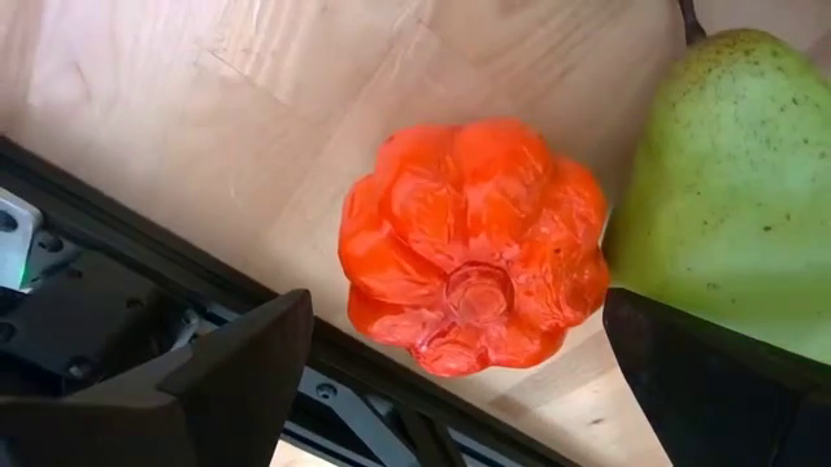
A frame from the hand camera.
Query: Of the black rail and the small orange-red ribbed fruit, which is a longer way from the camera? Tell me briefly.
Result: The black rail is the farther one.
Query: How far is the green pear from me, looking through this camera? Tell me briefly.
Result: The camera is 3.6 inches from the green pear.
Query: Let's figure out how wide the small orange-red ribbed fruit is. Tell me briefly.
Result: It's about 2.4 inches across.
